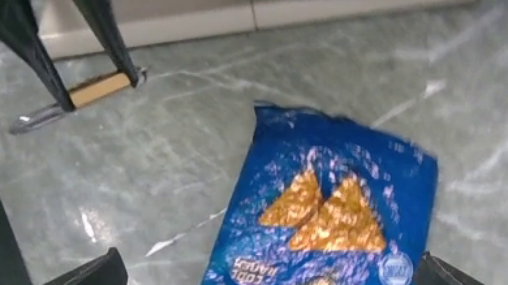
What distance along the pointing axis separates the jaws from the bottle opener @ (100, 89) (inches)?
5.1in
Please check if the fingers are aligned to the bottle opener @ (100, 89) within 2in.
nope
